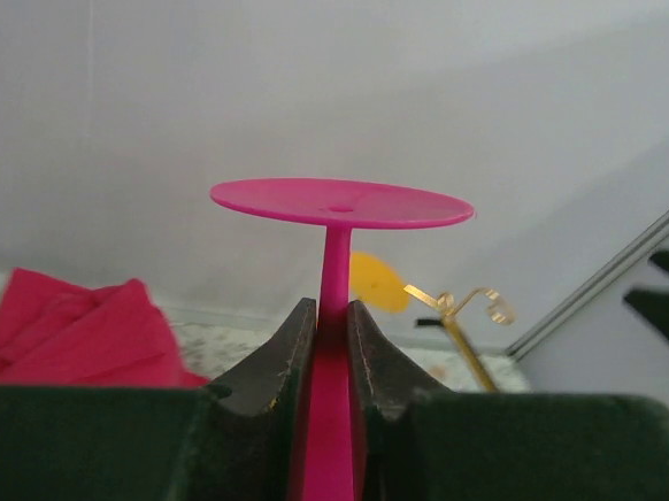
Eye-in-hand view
Prompt: Estimate depth: the spot at 75,61. Measure in centimetres. Digits only.
Response: 39.9

Prompt: Give me the range from the camera to the spot at 513,333. Measure in centimetres. Digits only.
Response: 102.3

Prompt: The spot at 464,100 — depth? Measure in centimetres. Digits only.
Response: 54.5

Prompt: In the actual world, the spot at 75,61 is how far from the spot at 464,100? Measure in centimetres. Digits only.
Response: 41.8

